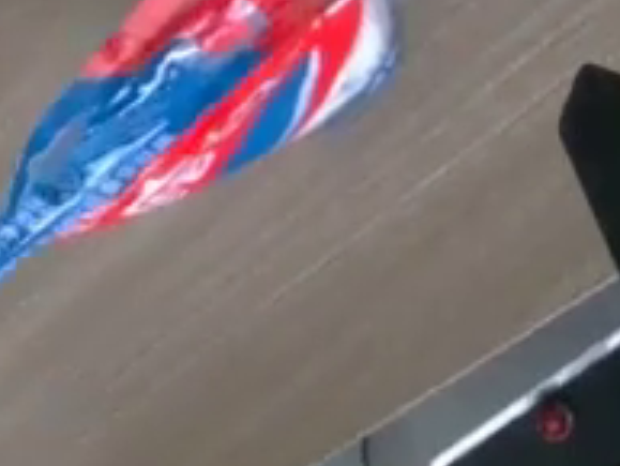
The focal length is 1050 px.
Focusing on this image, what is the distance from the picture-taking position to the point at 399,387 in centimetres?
43.6

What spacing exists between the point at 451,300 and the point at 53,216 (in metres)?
0.180

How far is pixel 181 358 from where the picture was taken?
0.468 meters

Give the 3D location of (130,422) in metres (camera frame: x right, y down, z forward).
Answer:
(-0.084, 0.088, 0.489)

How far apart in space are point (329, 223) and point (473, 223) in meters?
0.055

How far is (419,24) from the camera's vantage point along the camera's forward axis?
390mm

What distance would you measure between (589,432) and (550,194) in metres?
0.651

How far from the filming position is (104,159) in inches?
10.79

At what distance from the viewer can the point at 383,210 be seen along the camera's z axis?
416 mm

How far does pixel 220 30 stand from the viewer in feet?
0.822

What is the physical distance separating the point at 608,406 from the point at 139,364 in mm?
604

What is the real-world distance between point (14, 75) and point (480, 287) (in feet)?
0.708

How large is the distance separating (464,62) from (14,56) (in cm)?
19.5

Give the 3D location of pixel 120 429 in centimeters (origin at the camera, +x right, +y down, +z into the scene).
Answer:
(-8.9, 9.2, 49.2)

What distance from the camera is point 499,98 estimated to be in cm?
38.9

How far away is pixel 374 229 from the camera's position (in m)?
0.419

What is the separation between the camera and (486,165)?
39.8 centimetres

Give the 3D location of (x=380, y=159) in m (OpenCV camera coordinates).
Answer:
(0.024, -0.028, 0.411)

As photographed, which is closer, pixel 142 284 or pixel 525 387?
pixel 142 284
